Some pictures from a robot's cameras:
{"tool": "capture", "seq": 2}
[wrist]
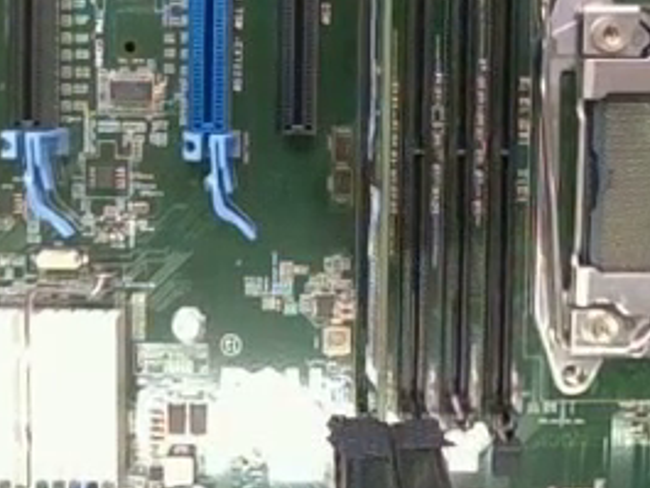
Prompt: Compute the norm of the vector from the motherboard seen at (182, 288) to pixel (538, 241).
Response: 86 mm

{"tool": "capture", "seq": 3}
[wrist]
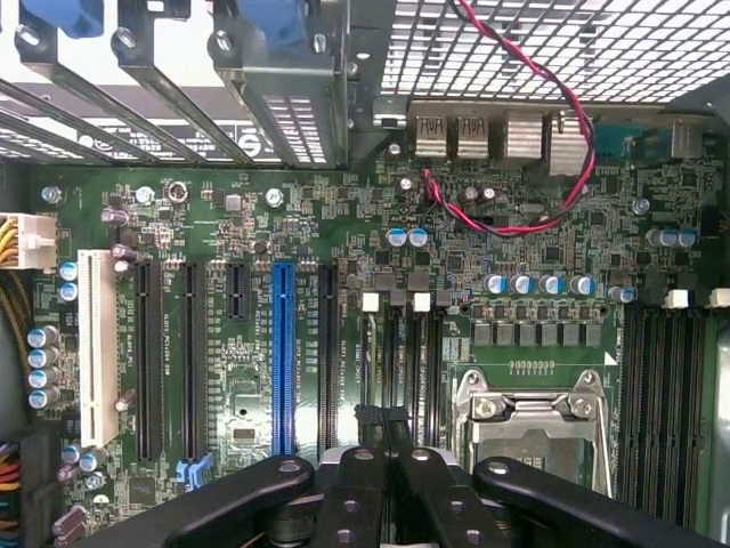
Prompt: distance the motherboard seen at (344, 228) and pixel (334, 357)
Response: 59 mm

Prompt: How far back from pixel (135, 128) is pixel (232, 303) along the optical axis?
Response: 51 mm

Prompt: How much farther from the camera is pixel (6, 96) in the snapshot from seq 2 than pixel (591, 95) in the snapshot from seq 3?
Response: 63 mm

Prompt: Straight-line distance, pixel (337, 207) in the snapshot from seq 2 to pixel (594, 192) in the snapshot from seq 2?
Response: 62 mm

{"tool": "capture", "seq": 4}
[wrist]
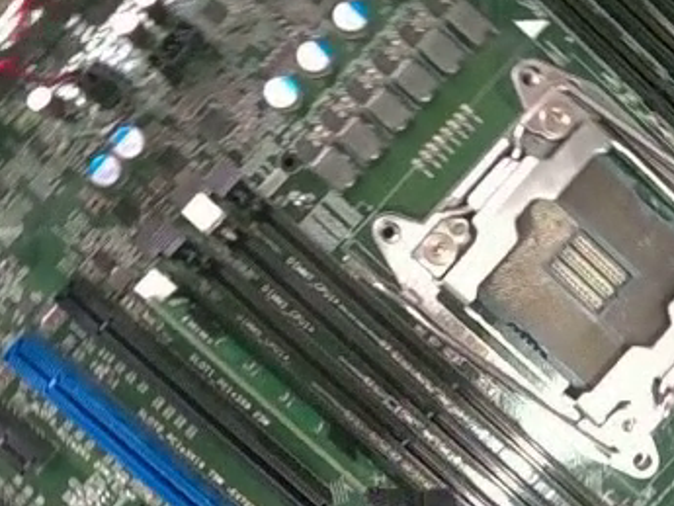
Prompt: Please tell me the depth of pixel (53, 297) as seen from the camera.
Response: 211 mm

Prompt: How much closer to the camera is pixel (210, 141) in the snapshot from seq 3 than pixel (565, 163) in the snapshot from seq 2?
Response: 66 mm

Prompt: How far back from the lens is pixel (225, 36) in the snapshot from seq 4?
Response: 209 mm

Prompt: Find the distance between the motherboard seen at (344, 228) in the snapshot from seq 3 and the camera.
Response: 207 mm

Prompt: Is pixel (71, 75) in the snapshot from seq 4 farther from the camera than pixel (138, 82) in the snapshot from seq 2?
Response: no

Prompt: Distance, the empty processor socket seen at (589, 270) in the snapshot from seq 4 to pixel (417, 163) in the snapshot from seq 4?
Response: 55 mm

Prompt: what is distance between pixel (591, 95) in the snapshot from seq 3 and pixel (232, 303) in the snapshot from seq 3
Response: 166 mm

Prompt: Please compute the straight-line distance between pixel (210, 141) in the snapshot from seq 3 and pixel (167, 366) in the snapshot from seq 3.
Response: 106 mm

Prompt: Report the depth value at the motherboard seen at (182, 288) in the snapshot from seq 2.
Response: 235 mm

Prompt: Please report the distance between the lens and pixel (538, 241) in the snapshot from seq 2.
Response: 232 mm

